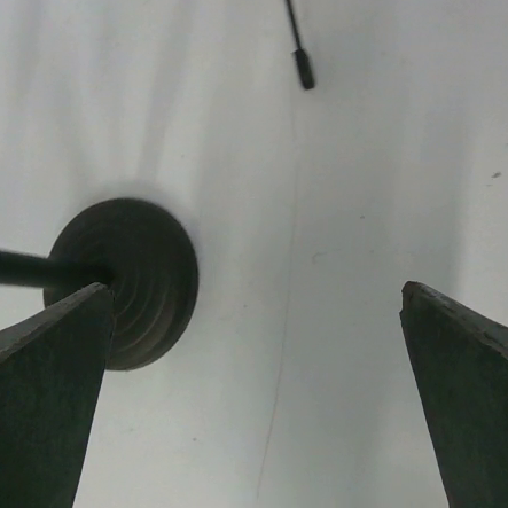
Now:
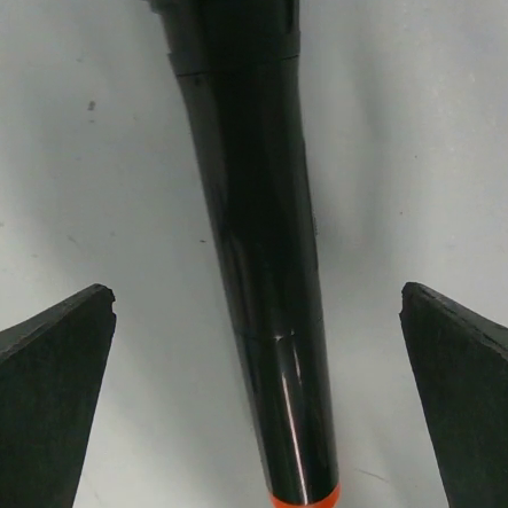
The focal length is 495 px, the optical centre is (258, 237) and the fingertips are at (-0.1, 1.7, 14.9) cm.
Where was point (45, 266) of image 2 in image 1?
[373, 263]
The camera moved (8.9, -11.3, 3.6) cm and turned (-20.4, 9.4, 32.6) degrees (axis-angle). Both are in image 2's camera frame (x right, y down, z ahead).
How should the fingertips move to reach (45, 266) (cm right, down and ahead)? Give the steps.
Match in image 1: (373, 263)
Lens distortion: small
Without the rotation = (373, 263) rotated by (20.4, -9.4, -32.6) degrees = (243, 45)
Shift in y = 45 - 266 = -221 px
Pixels from centre = 45 - 237 = -192 px
Depth = (focal length * move down - pixels from centre * move ahead) / shift = (495 * (-11.3) - (-192) * 3.6) / (-221) = (-5593.5 - (-691.2)) / (-221) = -4902.3 / (-221) = 22.2 cm
Right of the camera = (x - centre x) * depth / focal length = (45 - 258) * 22.2 / 495 = -9.6 cm
Down from the camera = (y - centre y) * depth / focal length = (266 - 237) * 22.2 / 495 = 1.3 cm
From the fingertips = (right, down, depth) - fingertips = (-9.6, 1.3, 22.2) - (-0.1, 1.7, 14.9) = (-9.5, -0.4, 7.3) cm
Is that point where the fingertips would close? no
